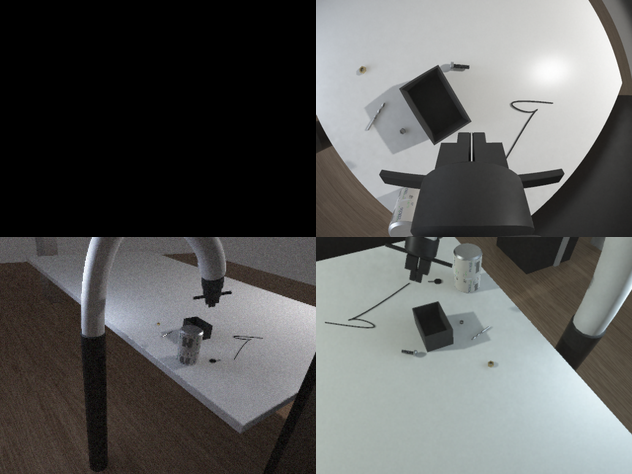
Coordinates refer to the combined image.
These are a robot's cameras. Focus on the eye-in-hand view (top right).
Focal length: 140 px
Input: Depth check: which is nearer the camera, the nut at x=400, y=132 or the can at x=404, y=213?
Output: Pretty sure it's the can.
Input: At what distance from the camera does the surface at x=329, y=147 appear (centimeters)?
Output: Close to 70.6 cm.
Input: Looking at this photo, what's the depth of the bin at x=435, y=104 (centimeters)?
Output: I'd say 24.3 cm.
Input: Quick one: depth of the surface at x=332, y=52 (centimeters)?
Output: That's 17.0 cm.
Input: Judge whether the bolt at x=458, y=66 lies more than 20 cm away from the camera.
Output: Yes
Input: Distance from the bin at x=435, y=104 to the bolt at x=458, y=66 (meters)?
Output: 0.080 m or so.
